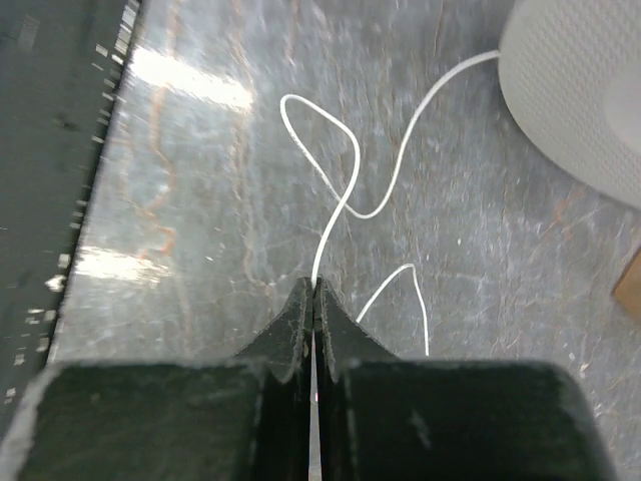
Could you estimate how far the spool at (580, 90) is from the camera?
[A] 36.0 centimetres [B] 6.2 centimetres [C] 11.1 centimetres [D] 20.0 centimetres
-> [D] 20.0 centimetres
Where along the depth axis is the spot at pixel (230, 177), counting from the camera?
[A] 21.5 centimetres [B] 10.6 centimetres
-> [A] 21.5 centimetres
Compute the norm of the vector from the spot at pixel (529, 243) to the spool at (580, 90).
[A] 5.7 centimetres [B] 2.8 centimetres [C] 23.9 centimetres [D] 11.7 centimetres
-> [D] 11.7 centimetres
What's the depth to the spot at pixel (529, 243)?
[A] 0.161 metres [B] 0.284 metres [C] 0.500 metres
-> [B] 0.284 metres
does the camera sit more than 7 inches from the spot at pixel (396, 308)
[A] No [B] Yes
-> [B] Yes
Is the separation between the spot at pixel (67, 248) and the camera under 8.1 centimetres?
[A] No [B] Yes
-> [A] No
